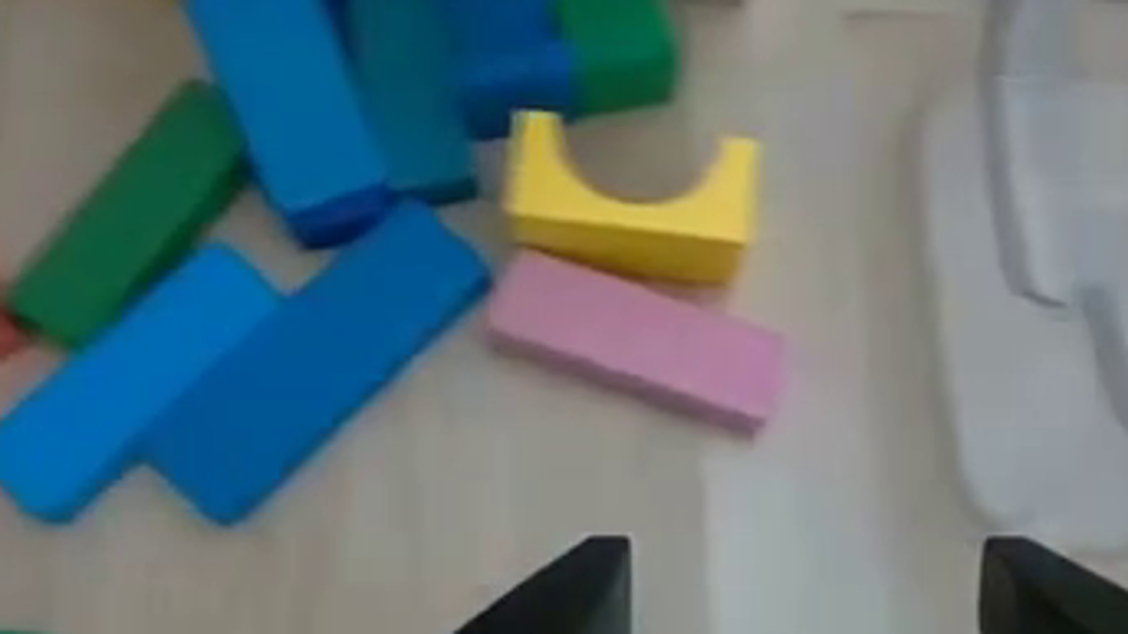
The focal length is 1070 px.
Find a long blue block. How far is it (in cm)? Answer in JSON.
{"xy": [60, 448], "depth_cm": 24.9}
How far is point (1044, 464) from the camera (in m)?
0.290
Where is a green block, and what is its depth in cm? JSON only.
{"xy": [162, 192], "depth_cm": 26.9}
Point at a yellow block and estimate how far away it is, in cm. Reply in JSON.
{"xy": [669, 241], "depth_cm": 26.8}
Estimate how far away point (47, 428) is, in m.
0.250
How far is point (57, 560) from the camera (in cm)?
25.4
